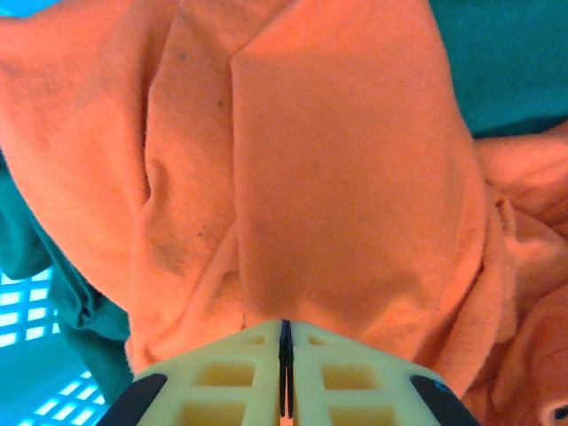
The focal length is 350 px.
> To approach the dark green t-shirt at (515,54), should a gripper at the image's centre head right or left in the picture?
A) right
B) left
A
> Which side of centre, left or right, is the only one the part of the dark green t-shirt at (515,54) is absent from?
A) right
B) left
B
